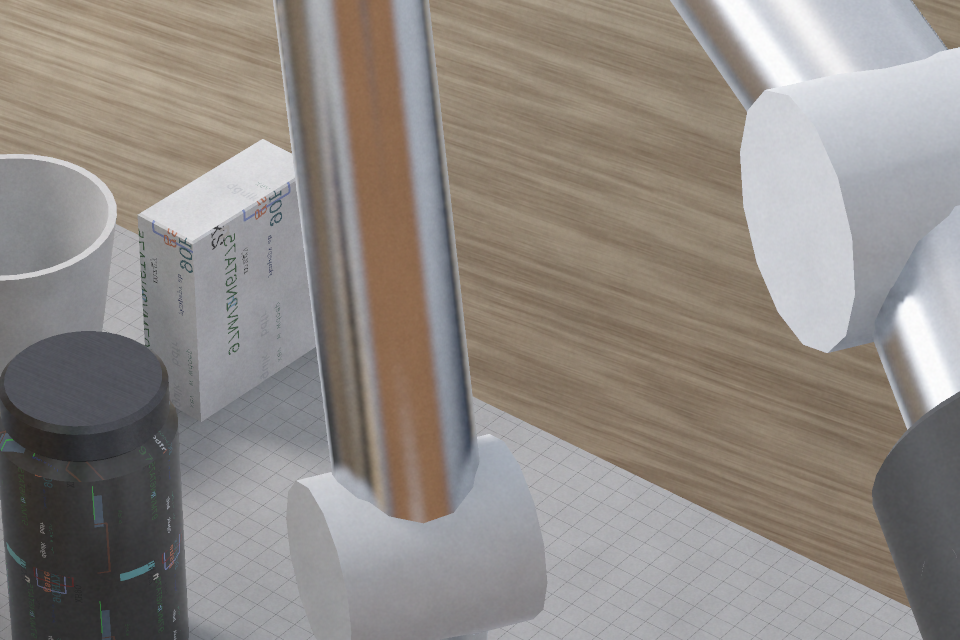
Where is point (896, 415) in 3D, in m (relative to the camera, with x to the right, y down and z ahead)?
(0.184, 0.042, 1.833)

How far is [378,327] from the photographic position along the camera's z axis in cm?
128.7

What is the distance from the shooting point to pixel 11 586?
1.43m

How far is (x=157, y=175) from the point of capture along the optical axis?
2001 mm

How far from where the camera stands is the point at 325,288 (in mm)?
1291

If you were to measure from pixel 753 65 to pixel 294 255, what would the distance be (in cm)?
61.1

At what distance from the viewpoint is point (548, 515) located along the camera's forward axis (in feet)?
5.00

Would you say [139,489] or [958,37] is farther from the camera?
[958,37]

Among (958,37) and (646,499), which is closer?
(646,499)

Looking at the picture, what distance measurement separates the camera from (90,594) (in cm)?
140.7

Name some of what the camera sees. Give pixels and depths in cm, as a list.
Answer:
- jar (91,492): 138.0 cm

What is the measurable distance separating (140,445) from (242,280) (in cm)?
18.0

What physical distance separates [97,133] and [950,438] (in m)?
1.16

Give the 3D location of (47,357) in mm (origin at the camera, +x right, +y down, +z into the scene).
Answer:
(-146, 13, 1400)

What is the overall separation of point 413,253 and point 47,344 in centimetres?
17.9

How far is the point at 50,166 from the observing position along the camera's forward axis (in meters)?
1.57

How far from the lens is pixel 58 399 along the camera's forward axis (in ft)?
4.53

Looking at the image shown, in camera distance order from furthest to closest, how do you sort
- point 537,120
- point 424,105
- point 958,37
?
point 537,120 > point 958,37 > point 424,105
